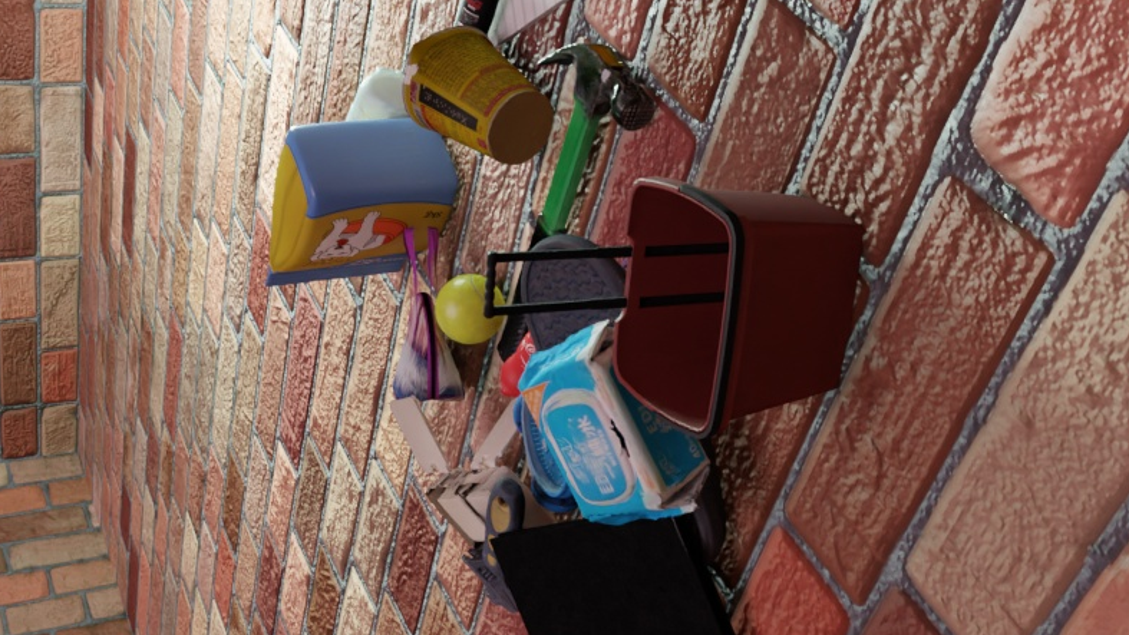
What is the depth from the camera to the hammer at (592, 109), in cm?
110.3
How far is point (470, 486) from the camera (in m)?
1.167
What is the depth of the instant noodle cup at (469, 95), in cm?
113.3
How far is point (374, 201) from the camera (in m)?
1.284
